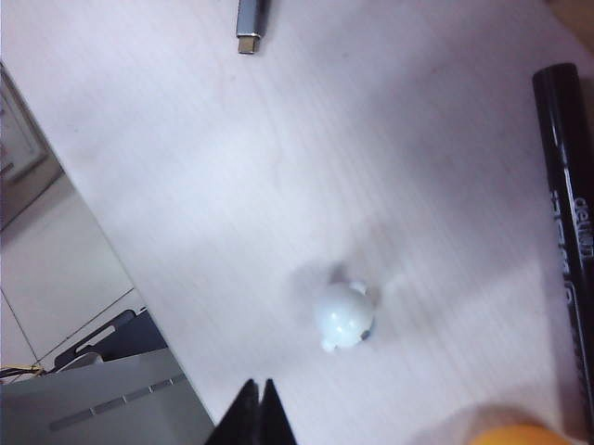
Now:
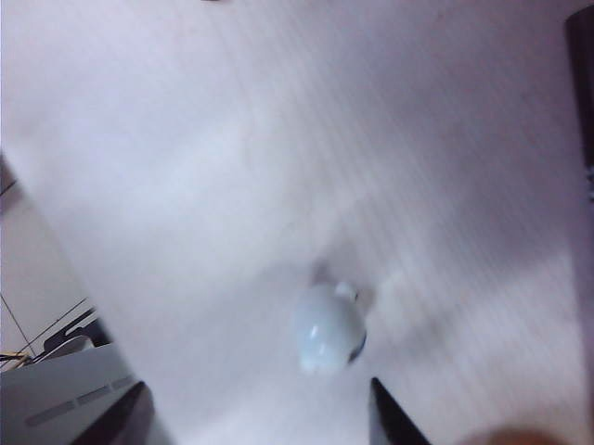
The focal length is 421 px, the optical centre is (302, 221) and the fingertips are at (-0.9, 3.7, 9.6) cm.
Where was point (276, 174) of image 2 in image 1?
[299, 195]
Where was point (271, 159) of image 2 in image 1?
[295, 183]
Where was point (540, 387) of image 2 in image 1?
[516, 370]
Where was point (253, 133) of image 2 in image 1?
[281, 162]
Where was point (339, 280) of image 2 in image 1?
[352, 279]
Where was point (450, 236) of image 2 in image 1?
[442, 247]
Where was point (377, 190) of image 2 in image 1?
[383, 209]
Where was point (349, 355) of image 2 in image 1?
[361, 336]
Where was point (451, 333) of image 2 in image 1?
[443, 325]
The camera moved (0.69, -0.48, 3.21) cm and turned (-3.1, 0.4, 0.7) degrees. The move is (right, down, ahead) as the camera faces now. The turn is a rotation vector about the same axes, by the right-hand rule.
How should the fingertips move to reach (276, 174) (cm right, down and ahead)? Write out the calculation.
In image 1: (299, 195)
Lens distortion: small
Without the rotation = (299, 195) rotated by (3.1, -0.4, -0.7) degrees = (296, 172)
Disparity in x = 296 - 276 = 20 px
Pixels from centre = 296 - 302 = -6 px
Depth = (focal length × move right - pixels from centre × move ahead) / disparity = (421 × 0.69 - (-6) × 3.21) / 20 = (290.49 - (-19.26)) / 20 = 309.75 / 20 = 15.5 cm
Right of the camera = (x - centre x) × depth / focal length = (276 - 302) × 15.5 / 421 = -1.0 cm
Down from the camera = (y - centre y) × depth / focal length = (174 - 221) × 15.5 / 421 = -1.7 cm
From the fingertips = (right, down, depth) - fingertips = (-1.0, -1.7, 15.5) - (-0.9, 3.7, 9.6) = (-0.1, -5.4, 5.9) cm
Would the fingertips close on that exact spot? no
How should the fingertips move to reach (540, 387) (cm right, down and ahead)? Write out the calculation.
In image 1: (516, 370)
Lens distortion: small
Without the rotation = (516, 370) rotated by (3.1, -0.4, -0.7) degrees = (510, 342)
Disparity in y = 342 - 387 = -45 px
Pixels from centre = 342 - 221 = 121 px
Depth = (focal length × move down - pixels from centre × move ahead) / disparity = (421 × (-0.48) - 121 × 3.21) / (-45) = (-202.08 - 388.41) / (-45) = -590.49 / (-45) = 13.1 cm
Right of the camera = (x - centre x) × depth / focal length = (540 - 302) × 13.1 / 421 = 7.4 cm
Down from the camera = (y - centre y) × depth / focal length = (387 - 221) × 13.1 / 421 = 5.2 cm
From the fingertips = (right, down, depth) - fingertips = (7.4, 5.2, 13.1) - (-0.9, 3.7, 9.6) = (8.3, 1.5, 3.5) cm
Would the fingertips close on that exact spot? no
